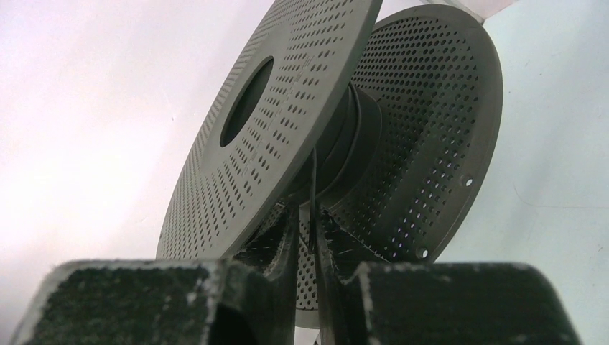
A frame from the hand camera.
What is the current distance between the fingertips and the perforated flange located at (428, 72)?
Answer:
About 8.7 centimeters from the perforated flange located at (428, 72).
